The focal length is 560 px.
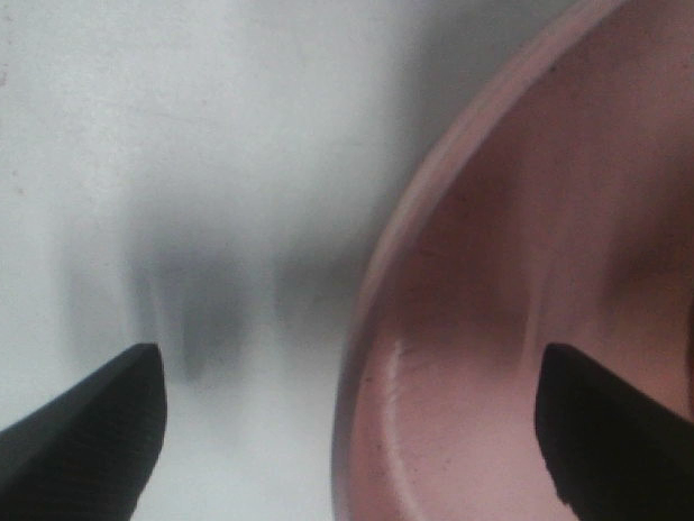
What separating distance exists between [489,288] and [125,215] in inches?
3.18

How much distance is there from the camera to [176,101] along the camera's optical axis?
0.112 meters

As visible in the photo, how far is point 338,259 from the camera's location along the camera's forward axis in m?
0.126

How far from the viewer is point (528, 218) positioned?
4.84 inches

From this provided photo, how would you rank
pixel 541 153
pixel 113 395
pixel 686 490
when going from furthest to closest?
pixel 541 153 > pixel 113 395 > pixel 686 490

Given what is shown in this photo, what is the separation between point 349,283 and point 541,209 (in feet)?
0.149

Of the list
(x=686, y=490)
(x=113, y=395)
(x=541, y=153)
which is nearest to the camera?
(x=686, y=490)

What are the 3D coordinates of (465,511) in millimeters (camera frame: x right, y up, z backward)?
(30, -64, -148)

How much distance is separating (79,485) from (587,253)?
4.29 inches

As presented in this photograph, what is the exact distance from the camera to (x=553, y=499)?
0.492 feet

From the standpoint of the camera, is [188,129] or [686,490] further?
[188,129]

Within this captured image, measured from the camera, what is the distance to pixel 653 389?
5.56 inches

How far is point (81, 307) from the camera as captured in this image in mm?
124

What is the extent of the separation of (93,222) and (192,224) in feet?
0.065

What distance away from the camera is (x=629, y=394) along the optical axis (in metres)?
0.097

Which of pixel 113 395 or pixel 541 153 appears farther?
pixel 541 153

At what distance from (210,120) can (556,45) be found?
0.235 feet

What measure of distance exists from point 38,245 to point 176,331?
34mm

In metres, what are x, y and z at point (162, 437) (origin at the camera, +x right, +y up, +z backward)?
(-0.038, -0.037, -0.119)

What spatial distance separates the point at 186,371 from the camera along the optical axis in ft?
0.432

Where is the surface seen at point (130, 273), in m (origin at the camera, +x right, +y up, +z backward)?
(-0.047, -0.003, -0.123)

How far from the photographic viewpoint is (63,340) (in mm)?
126

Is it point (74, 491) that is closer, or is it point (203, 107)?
point (74, 491)
